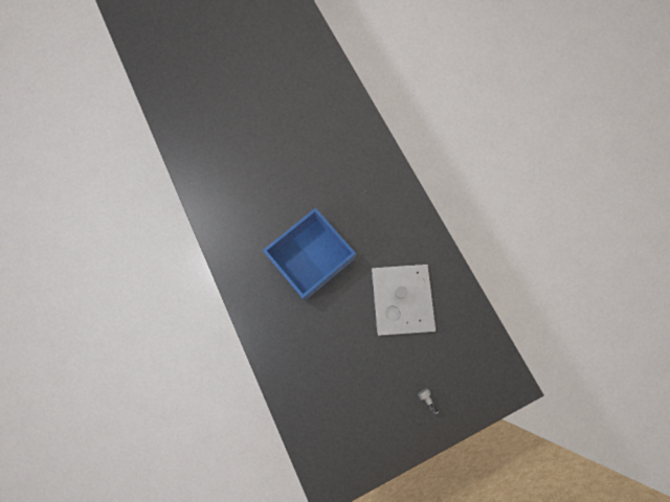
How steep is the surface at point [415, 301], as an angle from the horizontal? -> ~0°
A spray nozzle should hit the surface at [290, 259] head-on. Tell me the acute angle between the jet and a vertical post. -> ~0°
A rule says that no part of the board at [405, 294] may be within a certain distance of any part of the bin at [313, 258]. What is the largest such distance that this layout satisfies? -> ~2.0 inches
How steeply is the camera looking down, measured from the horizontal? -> ~77°
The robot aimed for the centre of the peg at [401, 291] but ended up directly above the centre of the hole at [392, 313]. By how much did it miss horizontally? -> ~2.1 inches
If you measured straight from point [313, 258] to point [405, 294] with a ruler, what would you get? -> ~9.9 inches
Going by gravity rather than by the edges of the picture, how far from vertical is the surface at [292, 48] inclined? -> ~90°
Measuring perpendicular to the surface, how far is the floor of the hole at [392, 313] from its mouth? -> ~0.5 inches
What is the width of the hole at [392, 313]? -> ~1.5 inches
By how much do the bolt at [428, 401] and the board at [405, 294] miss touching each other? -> ~5.2 inches
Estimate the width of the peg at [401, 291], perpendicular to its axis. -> ~1.1 inches
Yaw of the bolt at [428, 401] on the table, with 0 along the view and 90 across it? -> ~30°
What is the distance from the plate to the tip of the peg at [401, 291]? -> ~1.2 inches
